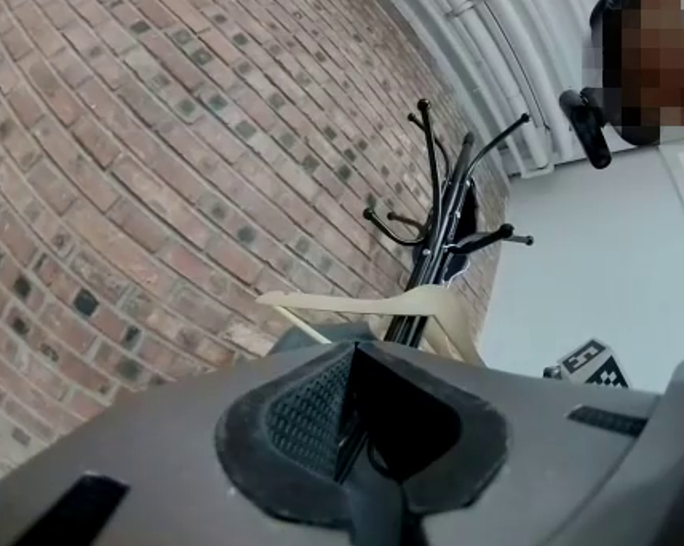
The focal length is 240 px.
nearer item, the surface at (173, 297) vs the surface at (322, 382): the surface at (322, 382)
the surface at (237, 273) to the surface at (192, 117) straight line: 34 centimeters
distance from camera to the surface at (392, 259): 74 centimeters
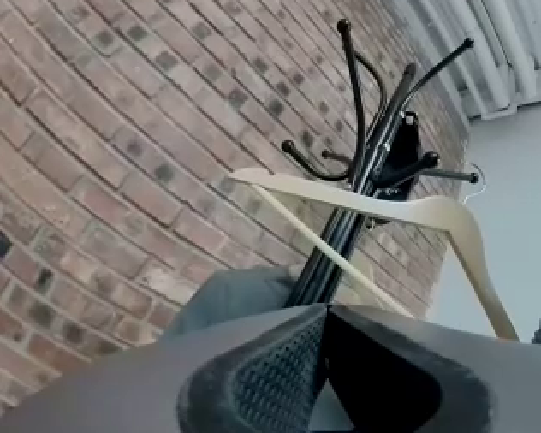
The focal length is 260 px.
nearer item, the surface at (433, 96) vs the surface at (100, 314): the surface at (100, 314)
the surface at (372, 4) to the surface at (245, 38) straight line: 71 centimeters
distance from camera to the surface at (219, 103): 55 centimeters
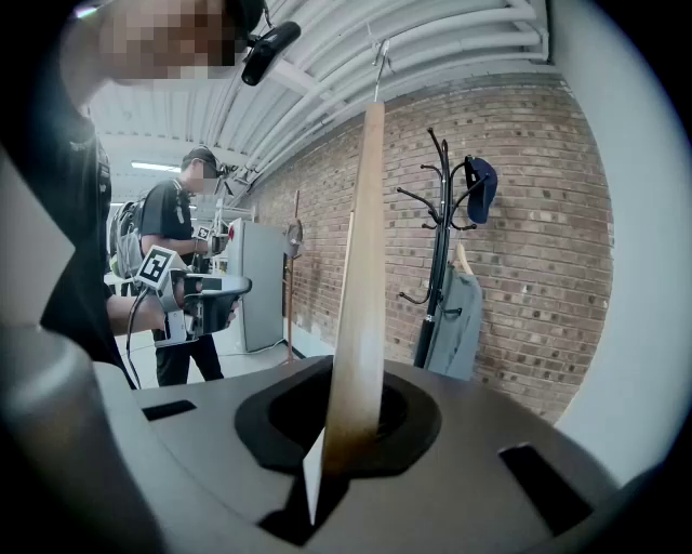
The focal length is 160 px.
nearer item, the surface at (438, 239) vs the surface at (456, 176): the surface at (438, 239)
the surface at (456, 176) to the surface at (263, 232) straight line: 181 centimeters
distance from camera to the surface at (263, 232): 168 centimeters
